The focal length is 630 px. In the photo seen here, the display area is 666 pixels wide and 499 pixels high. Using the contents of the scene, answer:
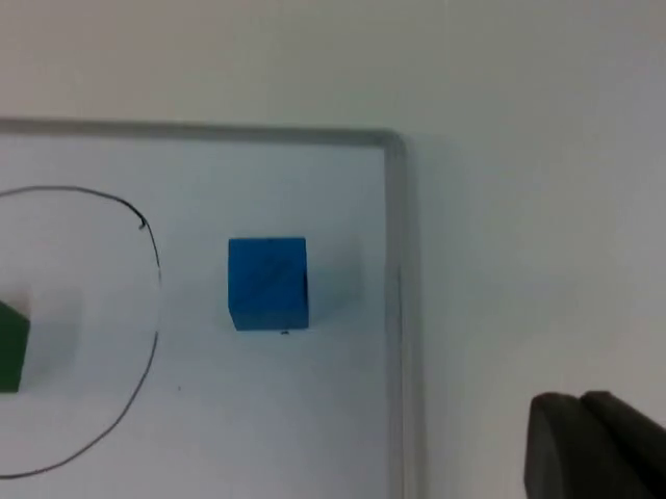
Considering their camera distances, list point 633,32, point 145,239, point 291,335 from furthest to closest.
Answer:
point 633,32 → point 145,239 → point 291,335

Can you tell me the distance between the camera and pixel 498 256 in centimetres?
45.4

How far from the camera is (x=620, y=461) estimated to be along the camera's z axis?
9.3cm

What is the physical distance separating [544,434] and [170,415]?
331 millimetres

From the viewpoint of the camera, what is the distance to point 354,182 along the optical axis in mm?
473

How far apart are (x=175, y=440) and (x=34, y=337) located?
11.9cm

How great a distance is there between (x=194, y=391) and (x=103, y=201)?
16.0cm

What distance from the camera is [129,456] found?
1.287ft

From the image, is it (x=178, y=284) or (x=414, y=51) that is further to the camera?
(x=414, y=51)

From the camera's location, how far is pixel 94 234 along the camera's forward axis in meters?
0.453

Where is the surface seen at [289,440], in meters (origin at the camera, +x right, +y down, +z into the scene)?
(-0.026, 0.108, 0.397)

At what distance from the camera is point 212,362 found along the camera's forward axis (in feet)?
1.364

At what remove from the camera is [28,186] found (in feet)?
1.537

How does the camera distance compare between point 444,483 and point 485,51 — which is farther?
point 485,51

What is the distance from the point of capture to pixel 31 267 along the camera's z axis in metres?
0.442

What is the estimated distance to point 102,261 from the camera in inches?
17.49

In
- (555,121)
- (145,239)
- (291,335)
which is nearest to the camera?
(291,335)

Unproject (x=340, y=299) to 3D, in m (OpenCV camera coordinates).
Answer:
(0.006, 0.022, 0.435)

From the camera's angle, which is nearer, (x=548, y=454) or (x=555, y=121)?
(x=548, y=454)

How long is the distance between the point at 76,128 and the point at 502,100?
0.334 meters

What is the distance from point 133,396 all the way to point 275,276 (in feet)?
0.400

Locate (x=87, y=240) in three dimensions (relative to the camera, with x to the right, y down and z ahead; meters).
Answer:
(-0.172, -0.019, 0.451)

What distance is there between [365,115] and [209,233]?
157 millimetres
